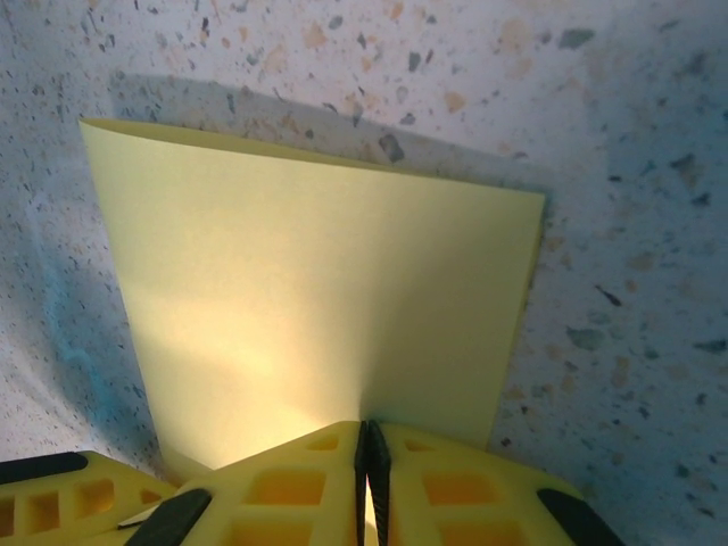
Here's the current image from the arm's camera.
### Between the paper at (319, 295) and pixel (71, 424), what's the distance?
Roughly 17.2 centimeters in a straight line.

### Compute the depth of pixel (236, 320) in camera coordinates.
Estimated at 9.8 centimeters.

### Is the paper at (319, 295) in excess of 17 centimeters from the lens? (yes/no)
no

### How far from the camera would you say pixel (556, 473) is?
Somewhere near 7.3 centimeters.

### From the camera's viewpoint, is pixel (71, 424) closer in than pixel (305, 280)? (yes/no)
no

